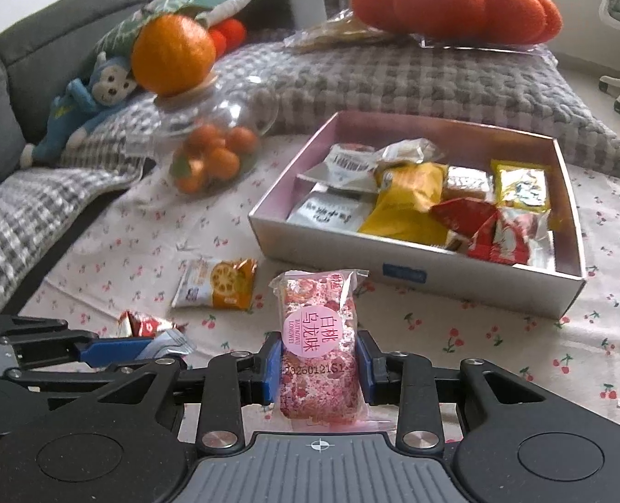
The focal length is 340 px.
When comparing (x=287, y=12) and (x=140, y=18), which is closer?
(x=140, y=18)

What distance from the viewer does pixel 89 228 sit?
40.9 centimetres

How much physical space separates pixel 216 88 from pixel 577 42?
7.026ft

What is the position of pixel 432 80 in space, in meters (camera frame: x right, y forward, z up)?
(0.149, 0.365, 0.212)

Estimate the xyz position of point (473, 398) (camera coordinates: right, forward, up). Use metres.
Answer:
(0.040, 0.071, -0.036)

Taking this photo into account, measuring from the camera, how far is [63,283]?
1.110ft

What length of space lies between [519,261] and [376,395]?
5.94 inches

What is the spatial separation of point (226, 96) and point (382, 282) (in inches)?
11.27

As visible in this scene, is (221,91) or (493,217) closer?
(493,217)

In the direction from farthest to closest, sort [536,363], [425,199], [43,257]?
1. [43,257]
2. [425,199]
3. [536,363]

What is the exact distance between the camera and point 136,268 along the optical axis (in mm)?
329

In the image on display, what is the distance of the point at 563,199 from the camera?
0.229 m

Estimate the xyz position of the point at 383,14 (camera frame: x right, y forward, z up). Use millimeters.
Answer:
(112, 440, 375)

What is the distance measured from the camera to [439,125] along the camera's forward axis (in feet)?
1.079

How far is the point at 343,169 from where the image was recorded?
315mm

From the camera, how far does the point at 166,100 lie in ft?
1.100

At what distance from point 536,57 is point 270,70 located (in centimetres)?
44.9

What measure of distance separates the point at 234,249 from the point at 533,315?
0.259 meters

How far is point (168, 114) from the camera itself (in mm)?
346

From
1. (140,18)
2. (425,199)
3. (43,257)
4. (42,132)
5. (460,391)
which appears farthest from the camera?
(42,132)

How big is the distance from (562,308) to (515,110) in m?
0.252

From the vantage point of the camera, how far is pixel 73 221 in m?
0.389

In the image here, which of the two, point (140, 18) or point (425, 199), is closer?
point (425, 199)
